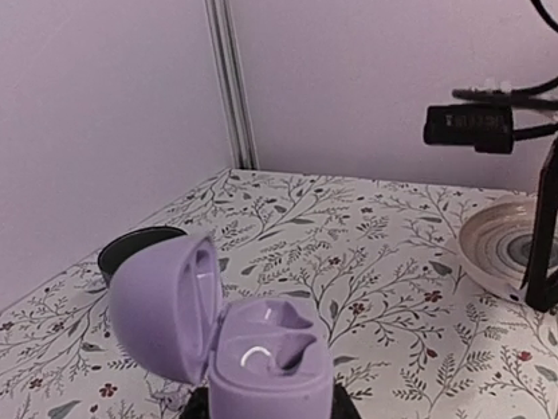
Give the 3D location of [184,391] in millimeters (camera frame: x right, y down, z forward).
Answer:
(-78, 154, 360)

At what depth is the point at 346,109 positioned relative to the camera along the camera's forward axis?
2.393 ft

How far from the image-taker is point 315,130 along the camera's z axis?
777mm

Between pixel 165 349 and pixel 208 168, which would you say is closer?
pixel 165 349

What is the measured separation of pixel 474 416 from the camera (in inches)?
11.41

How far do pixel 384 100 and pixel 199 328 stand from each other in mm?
661

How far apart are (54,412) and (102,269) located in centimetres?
14.0

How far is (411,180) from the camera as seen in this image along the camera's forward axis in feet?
2.373

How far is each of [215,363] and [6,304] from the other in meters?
0.549

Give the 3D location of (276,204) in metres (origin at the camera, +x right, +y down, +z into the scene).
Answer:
(-0.003, -0.007, 0.675)

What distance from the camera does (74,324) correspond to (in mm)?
459

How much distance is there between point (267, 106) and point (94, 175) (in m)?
0.345

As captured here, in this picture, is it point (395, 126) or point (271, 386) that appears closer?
point (271, 386)

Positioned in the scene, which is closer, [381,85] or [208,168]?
[381,85]

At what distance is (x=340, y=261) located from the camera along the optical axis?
1.678 ft

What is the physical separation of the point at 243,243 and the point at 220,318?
0.494 meters

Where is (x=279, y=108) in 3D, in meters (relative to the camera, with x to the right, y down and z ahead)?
(0.001, -0.179, 0.796)

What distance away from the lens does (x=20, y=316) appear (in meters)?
0.481

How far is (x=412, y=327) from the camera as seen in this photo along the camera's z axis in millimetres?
392

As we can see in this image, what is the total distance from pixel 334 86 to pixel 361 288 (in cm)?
38.4

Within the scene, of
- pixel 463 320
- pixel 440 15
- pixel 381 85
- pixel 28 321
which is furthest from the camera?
pixel 381 85

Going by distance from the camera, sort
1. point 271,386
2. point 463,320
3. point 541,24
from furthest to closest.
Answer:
point 541,24
point 463,320
point 271,386

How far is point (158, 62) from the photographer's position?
67.4cm
